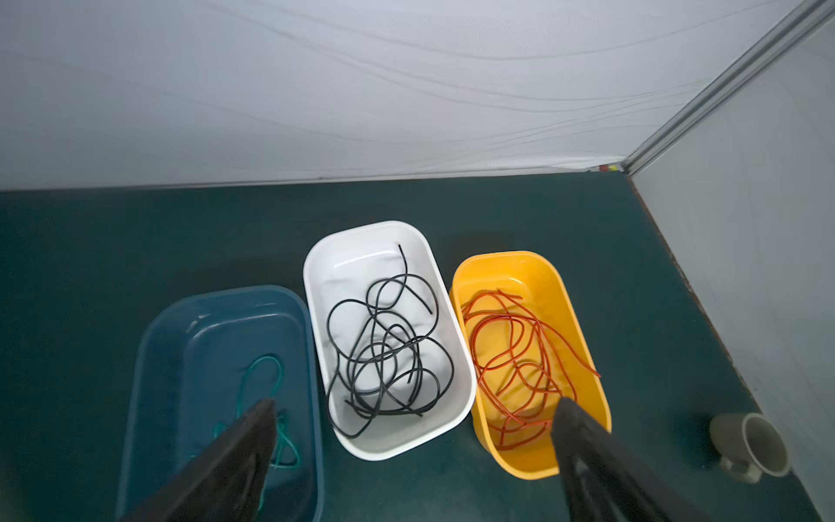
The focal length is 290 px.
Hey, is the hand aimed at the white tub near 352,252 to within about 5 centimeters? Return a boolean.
False
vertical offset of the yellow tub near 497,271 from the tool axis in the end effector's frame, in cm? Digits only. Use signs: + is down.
13.9
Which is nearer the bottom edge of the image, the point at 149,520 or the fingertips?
The point at 149,520
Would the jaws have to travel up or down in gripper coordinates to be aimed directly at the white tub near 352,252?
down
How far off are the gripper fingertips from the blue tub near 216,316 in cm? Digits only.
35.8
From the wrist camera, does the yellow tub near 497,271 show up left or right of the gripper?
right
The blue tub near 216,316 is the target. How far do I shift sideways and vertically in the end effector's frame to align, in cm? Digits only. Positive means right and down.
-23.6, 14.1
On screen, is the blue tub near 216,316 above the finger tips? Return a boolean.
True
